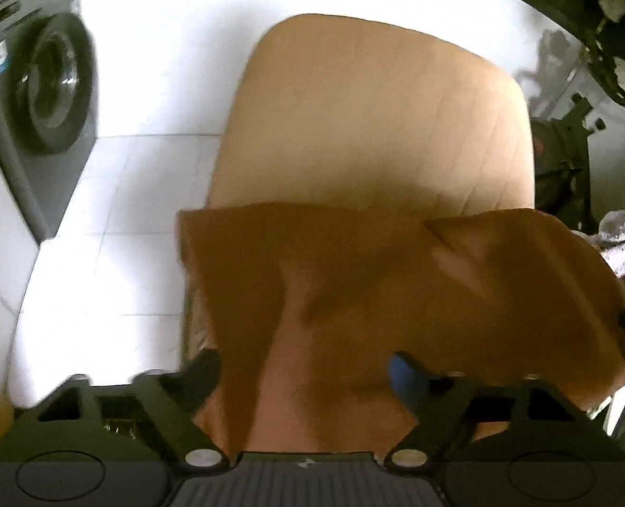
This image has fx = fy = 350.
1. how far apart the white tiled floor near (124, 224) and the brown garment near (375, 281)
Roughly 97.3 cm
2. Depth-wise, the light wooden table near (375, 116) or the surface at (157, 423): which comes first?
The surface at (157, 423)
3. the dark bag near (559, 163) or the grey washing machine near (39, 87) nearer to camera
The grey washing machine
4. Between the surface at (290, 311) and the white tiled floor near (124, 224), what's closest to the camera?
The surface at (290, 311)
